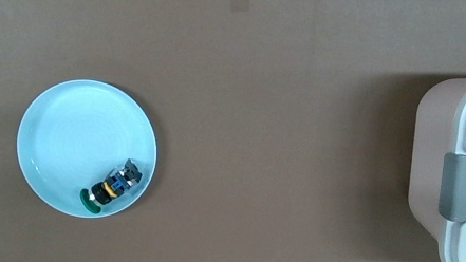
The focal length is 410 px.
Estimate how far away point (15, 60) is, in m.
0.539
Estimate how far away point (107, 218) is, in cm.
56.8
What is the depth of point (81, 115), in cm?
54.2
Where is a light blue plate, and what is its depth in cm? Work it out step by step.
Location: (84, 127)
Edge pixels: (17, 148), (155, 148)
Size in pixels = 155 − 17 = 138 px
True size ≈ 18.3 cm
Depth = focal length × true size / size in pixels = 410 × 18.3 / 138 = 54.4 cm
